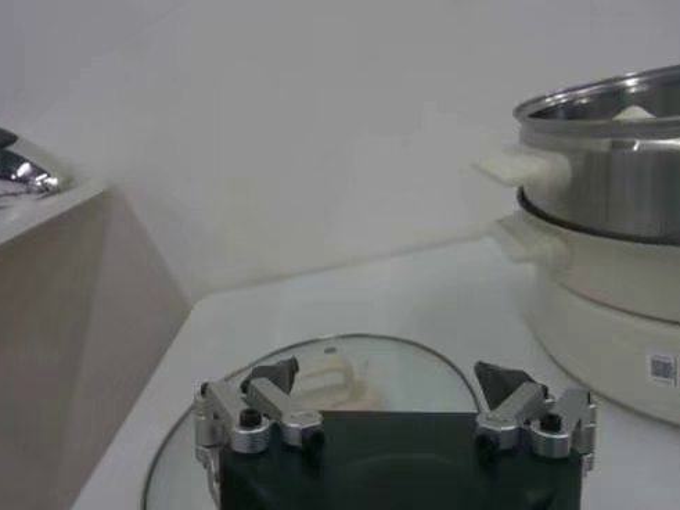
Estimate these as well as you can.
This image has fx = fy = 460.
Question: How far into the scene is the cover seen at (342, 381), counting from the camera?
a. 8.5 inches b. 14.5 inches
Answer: b

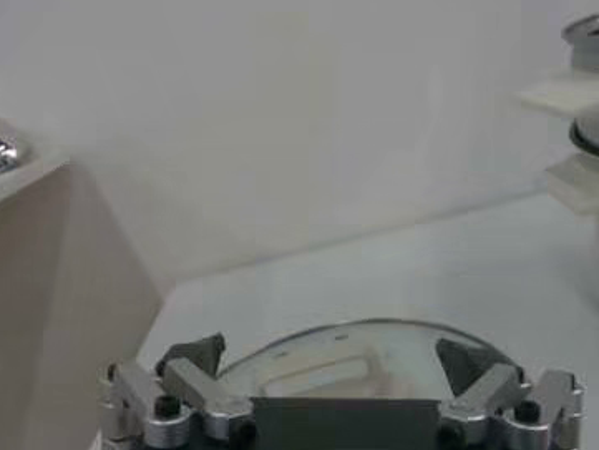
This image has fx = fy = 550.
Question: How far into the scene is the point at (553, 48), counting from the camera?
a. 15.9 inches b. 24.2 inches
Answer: b

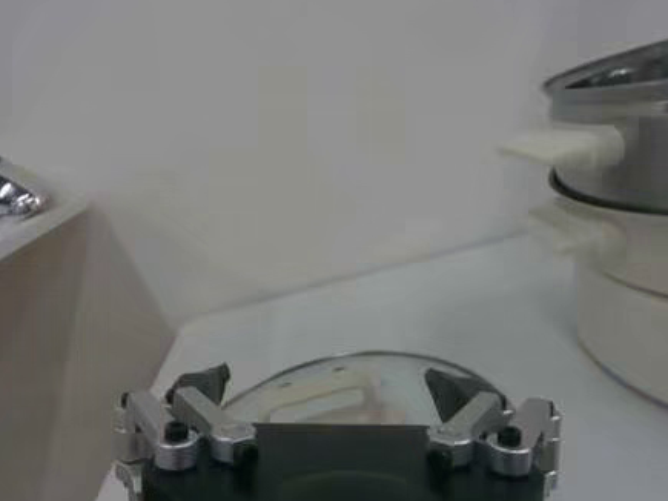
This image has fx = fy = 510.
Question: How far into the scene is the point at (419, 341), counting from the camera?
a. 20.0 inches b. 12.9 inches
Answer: a

